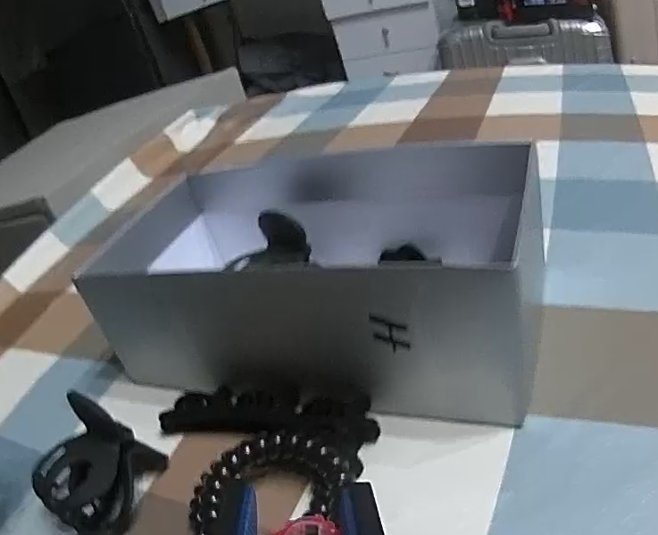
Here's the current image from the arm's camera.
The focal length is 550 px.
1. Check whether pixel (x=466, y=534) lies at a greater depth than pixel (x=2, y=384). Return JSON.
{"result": false}
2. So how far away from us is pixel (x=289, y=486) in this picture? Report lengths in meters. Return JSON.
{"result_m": 0.179}
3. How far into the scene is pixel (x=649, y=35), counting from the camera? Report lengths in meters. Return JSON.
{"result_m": 1.309}
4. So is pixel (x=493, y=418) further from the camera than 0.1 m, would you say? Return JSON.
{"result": true}
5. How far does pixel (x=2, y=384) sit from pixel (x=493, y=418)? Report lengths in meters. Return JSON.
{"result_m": 0.283}
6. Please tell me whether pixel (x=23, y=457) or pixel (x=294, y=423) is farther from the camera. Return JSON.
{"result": "pixel (x=23, y=457)"}
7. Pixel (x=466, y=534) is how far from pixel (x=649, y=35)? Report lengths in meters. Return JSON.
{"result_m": 1.659}
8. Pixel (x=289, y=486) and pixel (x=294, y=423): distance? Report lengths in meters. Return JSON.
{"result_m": 0.022}
